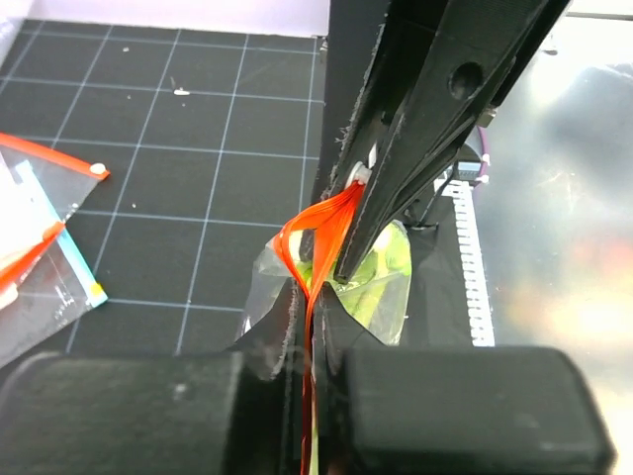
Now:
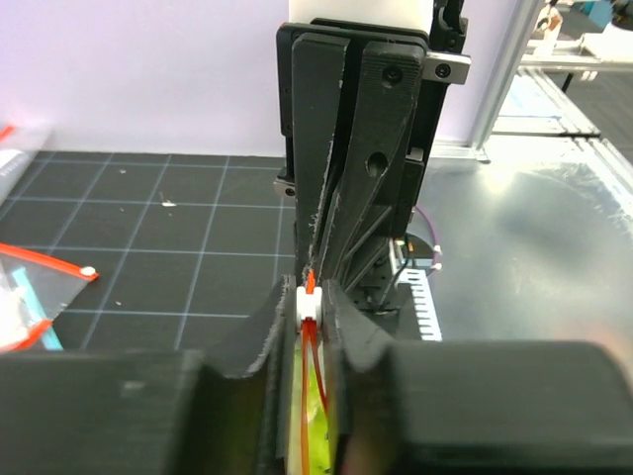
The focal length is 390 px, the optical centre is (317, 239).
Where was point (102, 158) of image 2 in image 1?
[100, 32]
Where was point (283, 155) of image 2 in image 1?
[313, 36]
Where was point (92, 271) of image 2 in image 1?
[102, 169]
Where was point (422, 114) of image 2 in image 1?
moved
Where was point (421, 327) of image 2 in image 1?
[461, 245]
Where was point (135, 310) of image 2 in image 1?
[152, 214]
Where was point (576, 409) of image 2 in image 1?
on the gripper
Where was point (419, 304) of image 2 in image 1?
[460, 220]
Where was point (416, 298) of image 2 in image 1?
[458, 213]
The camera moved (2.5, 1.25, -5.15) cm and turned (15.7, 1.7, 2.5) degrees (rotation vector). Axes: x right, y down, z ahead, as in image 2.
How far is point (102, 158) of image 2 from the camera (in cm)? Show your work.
Same point in image 1: (100, 32)
Lens distortion: small
With the camera's turn undone = (100, 32) rotated by (-15.7, -1.7, -2.5) degrees = (100, 161)
Disparity in y = 161 − 158 = 3 px, too small to triangulate
Depth by eye ≈ 70.5 cm
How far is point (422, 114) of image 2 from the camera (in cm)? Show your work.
Same point in image 1: it moved, so can't triangulate
Depth by eye ≈ 17.6 cm
